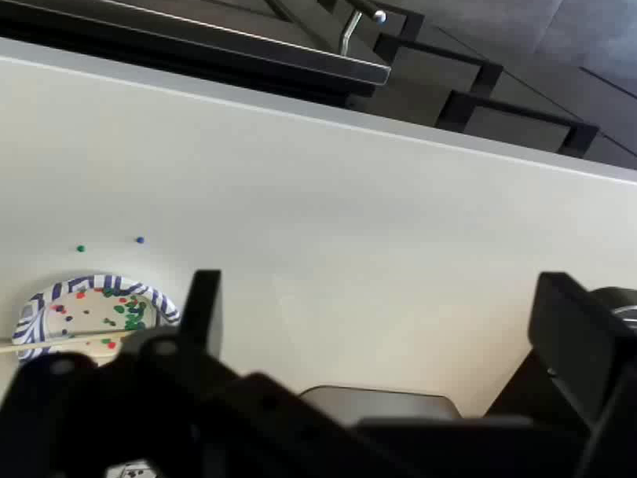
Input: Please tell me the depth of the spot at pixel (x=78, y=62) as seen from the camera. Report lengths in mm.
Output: Around 413 millimetres.
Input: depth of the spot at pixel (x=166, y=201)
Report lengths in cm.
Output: It's about 48.9 centimetres away.
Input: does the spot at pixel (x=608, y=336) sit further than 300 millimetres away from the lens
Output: No.
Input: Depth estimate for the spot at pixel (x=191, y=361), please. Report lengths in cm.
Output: The spot at pixel (x=191, y=361) sits about 11.2 centimetres away.
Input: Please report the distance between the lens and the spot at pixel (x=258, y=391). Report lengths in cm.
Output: The depth is 9.5 centimetres.
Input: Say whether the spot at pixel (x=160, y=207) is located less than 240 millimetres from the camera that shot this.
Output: No.
